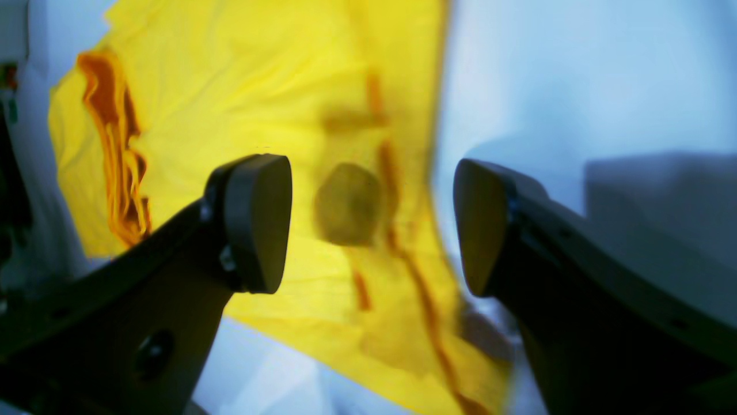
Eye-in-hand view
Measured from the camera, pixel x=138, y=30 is 23 centimeters away.
